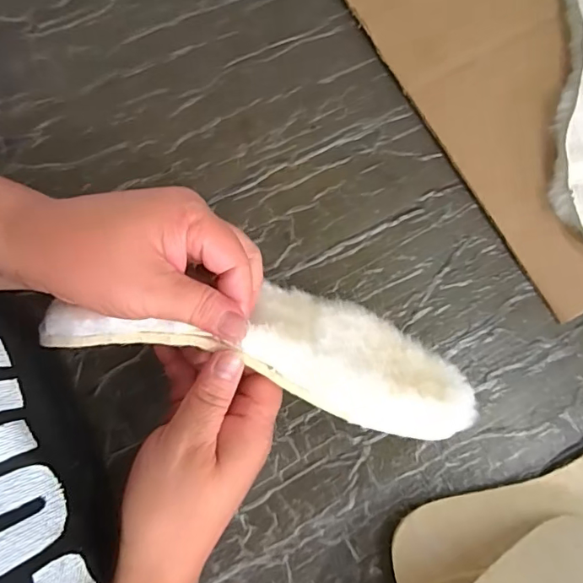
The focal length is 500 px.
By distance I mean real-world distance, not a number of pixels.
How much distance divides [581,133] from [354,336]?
234 mm

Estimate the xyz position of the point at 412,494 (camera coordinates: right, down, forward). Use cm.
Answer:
(8.1, 13.3, 33.1)

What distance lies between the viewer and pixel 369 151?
1.301ft

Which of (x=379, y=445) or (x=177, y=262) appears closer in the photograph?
(x=177, y=262)

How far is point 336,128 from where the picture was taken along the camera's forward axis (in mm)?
401

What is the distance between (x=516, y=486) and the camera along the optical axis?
1.061 ft

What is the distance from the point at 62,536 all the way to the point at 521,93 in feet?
1.374

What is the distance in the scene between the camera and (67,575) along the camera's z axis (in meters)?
0.221

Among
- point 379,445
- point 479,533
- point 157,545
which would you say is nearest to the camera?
point 157,545

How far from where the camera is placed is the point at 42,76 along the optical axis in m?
0.408

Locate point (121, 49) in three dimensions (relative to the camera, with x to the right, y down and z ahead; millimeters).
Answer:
(-140, -203, 417)

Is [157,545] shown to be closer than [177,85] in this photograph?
Yes

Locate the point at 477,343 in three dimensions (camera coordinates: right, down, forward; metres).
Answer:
(0.135, 0.037, 0.357)

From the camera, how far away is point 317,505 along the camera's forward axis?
0.330m

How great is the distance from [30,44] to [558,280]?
460 millimetres

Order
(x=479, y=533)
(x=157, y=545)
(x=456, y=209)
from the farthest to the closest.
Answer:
(x=456, y=209) → (x=479, y=533) → (x=157, y=545)

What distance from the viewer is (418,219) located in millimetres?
382

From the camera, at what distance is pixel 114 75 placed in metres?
0.410

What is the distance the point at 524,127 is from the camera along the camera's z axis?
1.242 ft

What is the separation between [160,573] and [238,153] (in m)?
0.286

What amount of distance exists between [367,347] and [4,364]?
193 mm

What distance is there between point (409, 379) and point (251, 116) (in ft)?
0.794

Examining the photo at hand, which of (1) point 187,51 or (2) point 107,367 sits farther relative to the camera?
(1) point 187,51
